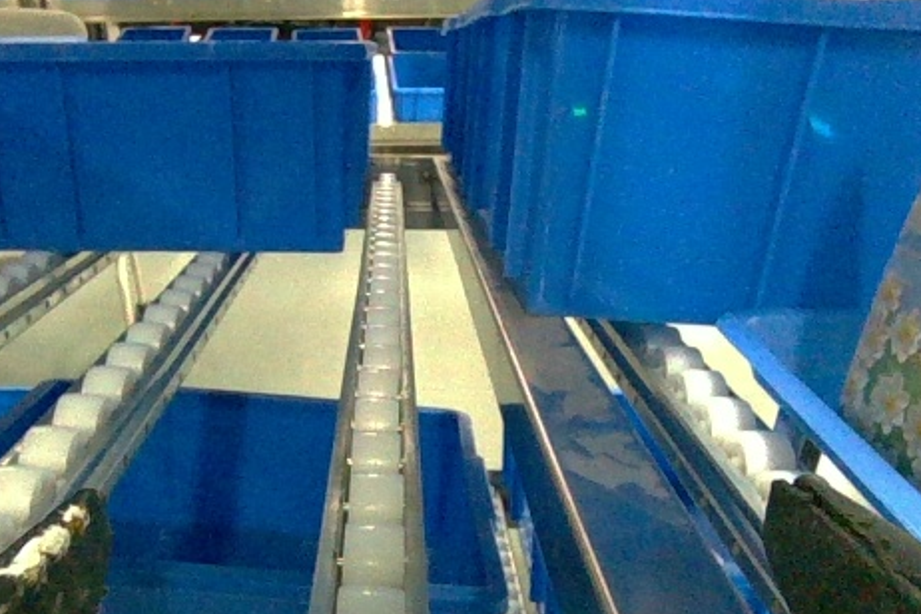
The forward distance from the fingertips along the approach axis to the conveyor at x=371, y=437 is 22.2 cm.
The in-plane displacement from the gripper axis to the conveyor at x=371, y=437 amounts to 1.0 cm left and 16.2 cm down.
